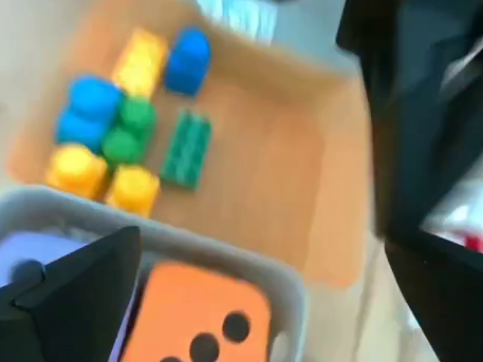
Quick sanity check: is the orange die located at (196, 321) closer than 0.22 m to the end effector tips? yes
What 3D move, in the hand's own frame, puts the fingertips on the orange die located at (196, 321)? 0.028 m to the left, 0.078 m down, 0.045 m forward
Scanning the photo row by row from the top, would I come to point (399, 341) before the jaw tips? no
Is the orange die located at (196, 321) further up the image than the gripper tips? no
